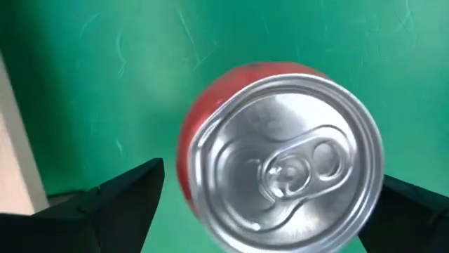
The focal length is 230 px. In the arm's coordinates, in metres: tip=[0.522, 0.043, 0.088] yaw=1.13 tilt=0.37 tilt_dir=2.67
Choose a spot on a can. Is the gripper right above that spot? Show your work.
Can: at (279, 158)
Where the gripper would land: (247, 168)
Gap right in the image ~ 0.007 m
Gap up in the image ~ 0.009 m
Image right, in the arm's axes = (cos(yaw), sin(yaw)) = (cos(1.13), sin(1.13)) = (0.427, 0.904)
Image up, in the arm's axes = (-sin(yaw), cos(yaw)) = (-0.904, 0.427)
Move = gap right * image right + gap up * image up = 0.007 * (0.427, 0.904) + 0.009 * (-0.904, 0.427) = (-0.005, 0.010) m
Goal = tip + move = (0.522, 0.043) + (-0.005, 0.010) = (0.517, 0.053) m
Length of the move = sqrt((-0.005)**2 + 0.010**2) = 0.011 m
Lined up (within 0.02 m)? 0.011 < 0.02, so yes
